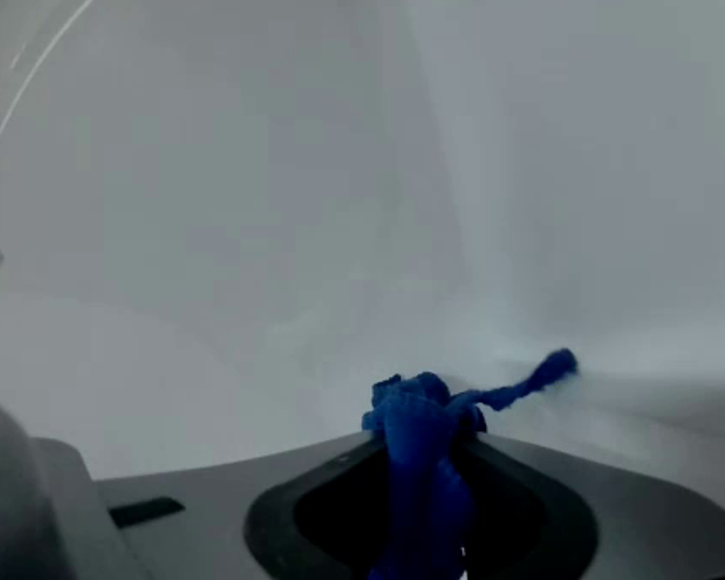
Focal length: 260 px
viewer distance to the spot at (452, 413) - 0.091 meters
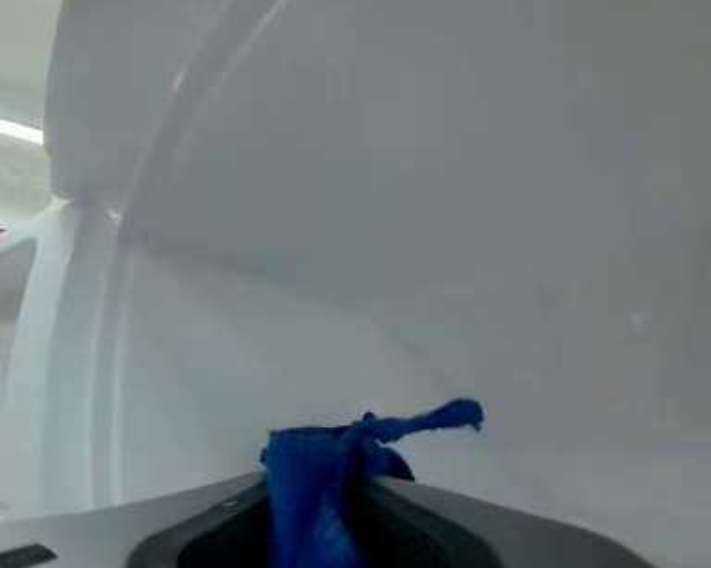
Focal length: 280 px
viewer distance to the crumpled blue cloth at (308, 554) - 0.063 meters
